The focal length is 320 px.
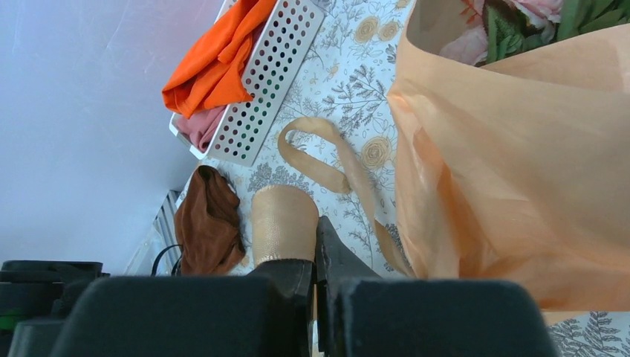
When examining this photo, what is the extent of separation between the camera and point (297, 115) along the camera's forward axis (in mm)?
474

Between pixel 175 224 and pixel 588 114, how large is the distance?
1.953 ft

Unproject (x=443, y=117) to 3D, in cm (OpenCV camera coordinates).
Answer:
(7.0, -3.6, 17.9)

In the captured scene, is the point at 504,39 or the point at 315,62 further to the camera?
the point at 315,62

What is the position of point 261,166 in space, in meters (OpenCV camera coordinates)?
(-0.087, -0.024, 0.500)

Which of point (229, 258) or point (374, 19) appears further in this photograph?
point (229, 258)

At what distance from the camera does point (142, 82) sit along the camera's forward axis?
0.58 metres

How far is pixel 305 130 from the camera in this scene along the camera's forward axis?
45.1 cm

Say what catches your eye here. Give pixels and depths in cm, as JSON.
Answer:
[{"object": "ribbon", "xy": [283, 219], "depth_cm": 10.4}]

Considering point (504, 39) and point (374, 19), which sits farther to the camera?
point (374, 19)

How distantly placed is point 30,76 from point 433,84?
24.23 inches

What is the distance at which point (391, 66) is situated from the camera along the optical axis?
376 mm

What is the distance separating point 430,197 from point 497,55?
0.13m

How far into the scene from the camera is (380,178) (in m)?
0.34

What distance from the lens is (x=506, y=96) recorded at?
0.15 meters

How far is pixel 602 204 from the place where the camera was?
0.13m

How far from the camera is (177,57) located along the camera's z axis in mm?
590

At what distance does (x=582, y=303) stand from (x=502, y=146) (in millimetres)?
108
